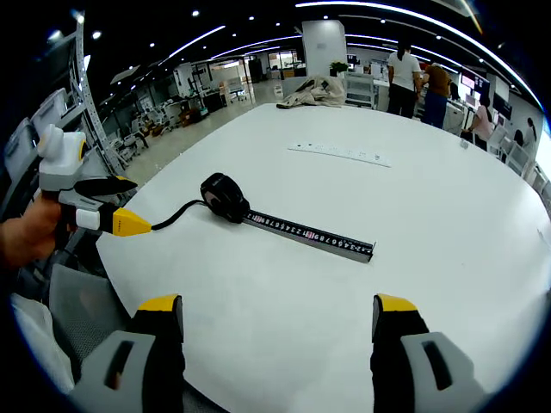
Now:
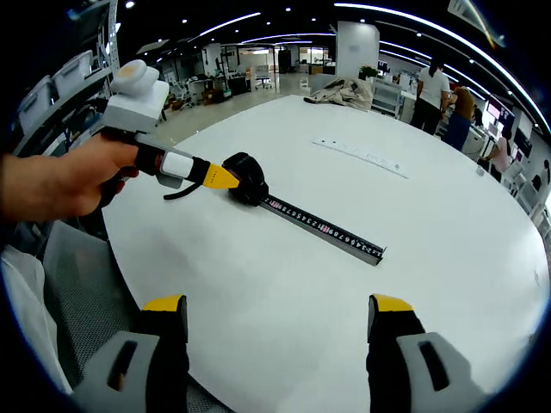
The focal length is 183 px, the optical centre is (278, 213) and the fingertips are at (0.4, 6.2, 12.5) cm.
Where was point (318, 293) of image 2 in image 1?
[311, 300]
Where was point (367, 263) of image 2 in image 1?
[357, 262]
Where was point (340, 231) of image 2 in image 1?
[326, 235]
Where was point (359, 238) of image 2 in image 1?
[346, 238]
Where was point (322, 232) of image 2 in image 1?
[308, 239]
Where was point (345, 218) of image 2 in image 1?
[328, 221]
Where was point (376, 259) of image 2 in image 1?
[366, 256]
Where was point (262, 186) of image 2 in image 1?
[241, 203]
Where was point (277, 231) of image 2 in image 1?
[264, 243]
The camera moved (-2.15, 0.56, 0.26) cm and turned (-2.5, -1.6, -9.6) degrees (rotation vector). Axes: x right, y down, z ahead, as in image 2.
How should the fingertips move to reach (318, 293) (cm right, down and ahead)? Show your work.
Same point in image 1: (311, 300)
Lens distortion: small
Corrected for the turn = (311, 300) rotated by (2.5, 1.6, 9.6) degrees = (301, 295)
Disparity in x = 301 - 318 = -17 px
Pixels from centre = 301 - 278 = 23 px
Depth = (focal length * move right - pixels from centre * move ahead) / disparity = (183 * (-2.15) - 23 * 0.26) / (-17) = (-393.45 - 5.98) / (-17) = -399.43 / (-17) = 23.5 cm
Right of the camera: about 5.5 cm
Down from the camera: about 11.4 cm
From the fingertips = (right, down, depth) - fingertips = (5.5, 11.4, 23.5) - (0.4, 6.2, 12.5) = (5.1, 5.2, 11.0) cm
If I closed now, would that point be between the fingertips? no
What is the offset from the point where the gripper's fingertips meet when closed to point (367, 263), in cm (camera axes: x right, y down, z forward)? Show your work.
Same point in image 1: (357, 262)
Lens distortion: too large to triangulate
Depth: about 25.1 cm
Right of the camera: about 13.7 cm
Down from the camera: about 7.8 cm
From the fingertips = (right, down, depth) - fingertips = (13.7, 7.8, 25.1) - (0.4, 6.2, 12.5) = (13.3, 1.6, 12.6) cm
If I closed now, would that point be between the fingertips? no
